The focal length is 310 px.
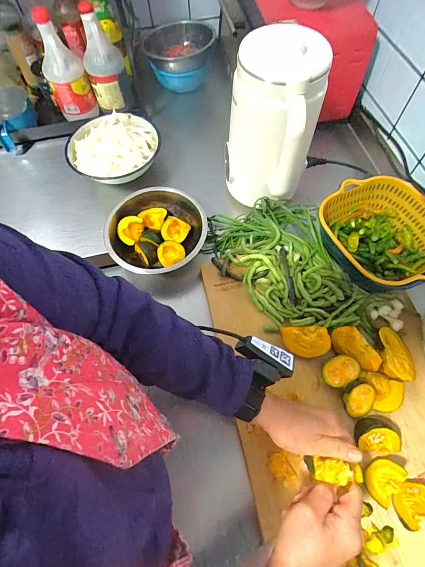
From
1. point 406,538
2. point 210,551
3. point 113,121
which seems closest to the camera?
point 406,538

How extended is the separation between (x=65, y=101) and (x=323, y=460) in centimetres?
88.3

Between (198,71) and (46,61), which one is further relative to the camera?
(198,71)

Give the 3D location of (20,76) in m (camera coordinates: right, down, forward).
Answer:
(-0.507, -0.546, 0.820)

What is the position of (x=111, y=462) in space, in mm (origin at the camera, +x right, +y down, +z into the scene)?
(-60, 106, 185)

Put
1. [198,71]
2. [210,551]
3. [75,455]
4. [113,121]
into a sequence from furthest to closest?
[198,71] → [113,121] → [210,551] → [75,455]

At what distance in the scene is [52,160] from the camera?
0.73 meters

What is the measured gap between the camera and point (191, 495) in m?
0.51

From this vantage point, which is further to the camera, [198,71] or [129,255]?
[198,71]

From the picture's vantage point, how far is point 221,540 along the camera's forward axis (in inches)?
18.85

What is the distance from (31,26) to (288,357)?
96.3 cm

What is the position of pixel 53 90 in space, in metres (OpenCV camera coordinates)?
(-0.374, -0.454, 0.729)

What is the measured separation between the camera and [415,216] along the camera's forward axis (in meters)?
0.56

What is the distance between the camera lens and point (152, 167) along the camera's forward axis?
663 millimetres

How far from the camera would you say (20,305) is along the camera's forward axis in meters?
0.19

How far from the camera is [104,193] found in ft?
2.23

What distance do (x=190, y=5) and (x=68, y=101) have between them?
0.55 m

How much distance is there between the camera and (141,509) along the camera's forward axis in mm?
202

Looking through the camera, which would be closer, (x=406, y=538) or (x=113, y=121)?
(x=406, y=538)

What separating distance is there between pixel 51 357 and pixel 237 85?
19.15 inches

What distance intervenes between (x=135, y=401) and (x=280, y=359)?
19.5 cm

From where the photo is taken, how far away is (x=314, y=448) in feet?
1.11

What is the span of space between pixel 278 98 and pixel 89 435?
47.3 centimetres
